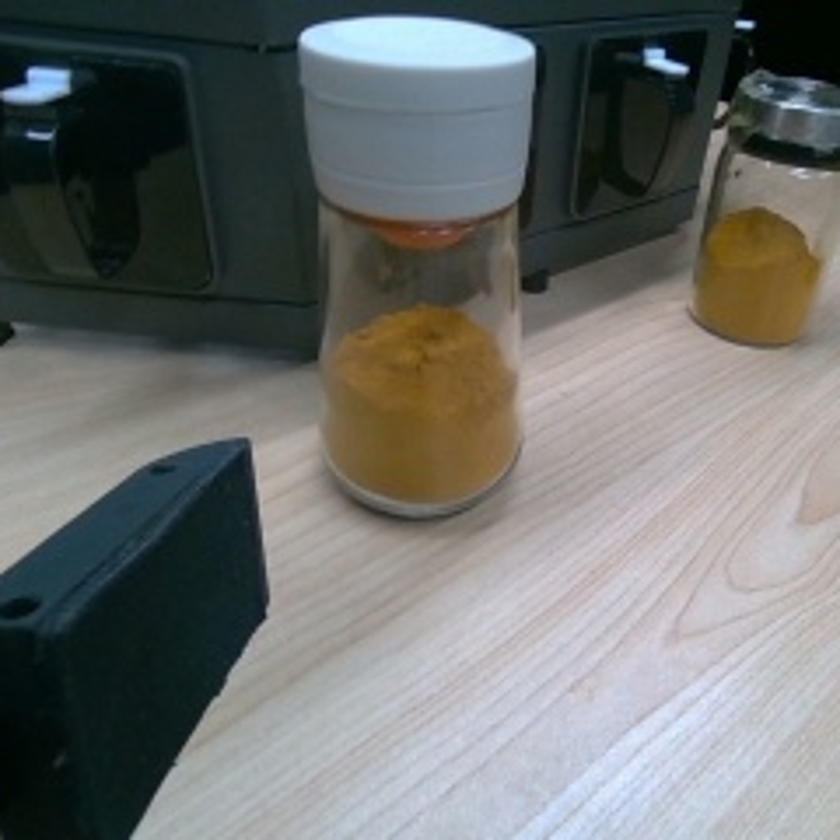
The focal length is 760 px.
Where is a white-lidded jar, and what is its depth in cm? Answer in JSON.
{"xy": [418, 82], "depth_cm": 17.2}
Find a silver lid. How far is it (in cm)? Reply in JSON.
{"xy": [803, 113], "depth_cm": 30.0}
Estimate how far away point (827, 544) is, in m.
0.26
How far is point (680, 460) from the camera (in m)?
0.29
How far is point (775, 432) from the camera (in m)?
0.31
